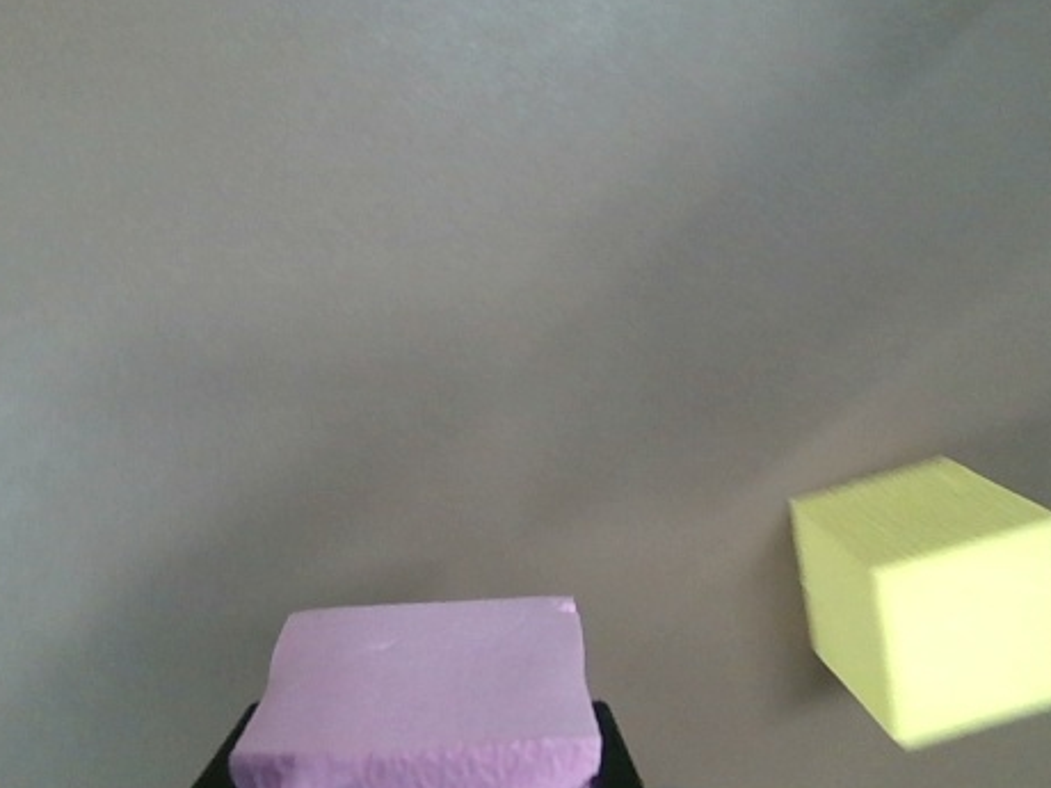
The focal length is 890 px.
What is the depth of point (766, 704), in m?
0.334
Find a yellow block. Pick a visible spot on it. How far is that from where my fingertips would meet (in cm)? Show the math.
Where the fingertips would meet: at (429, 736), depth ≈ 16.4 cm
Yellow block: at (935, 572), depth ≈ 26.2 cm
Ahead = object depth - fingertip depth = 26.2 - 16.4 = 9.8 cm
Right of the fingertips ≈ 14.4 cm
Down from the fingertips ≈ -1.3 cm
Distance = √(ahead² + right² + down²) = √(9.8² + 14.4² + (-1.3)²) = 17.5 cm
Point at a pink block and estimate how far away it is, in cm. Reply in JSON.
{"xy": [414, 764], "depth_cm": 13.5}
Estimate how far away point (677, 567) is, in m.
0.317
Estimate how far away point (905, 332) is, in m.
0.305
